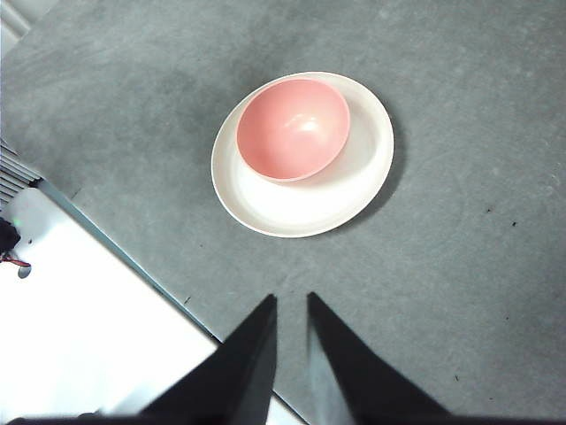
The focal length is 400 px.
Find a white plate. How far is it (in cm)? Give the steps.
Location: (307, 207)
Edge pixels: (212, 154), (392, 154)
Size in pixels = 392 − 212 = 180 px
Real size ≈ 20.6 cm
Depth = focal length × real size / size in pixels = 400 × 20.6 / 180 = 45.8 cm
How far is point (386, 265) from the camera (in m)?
0.386
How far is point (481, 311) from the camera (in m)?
0.353
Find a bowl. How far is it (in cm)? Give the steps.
Location: (294, 126)
Edge pixels: (252, 169), (334, 87)
Size in pixels = √((334 − 252)² + (169 − 87)²) = 116 px
Real size ≈ 12.0 cm
Depth = focal length × real size / size in pixels = 400 × 12.0 / 116 = 41.4 cm
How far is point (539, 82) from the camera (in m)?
0.417
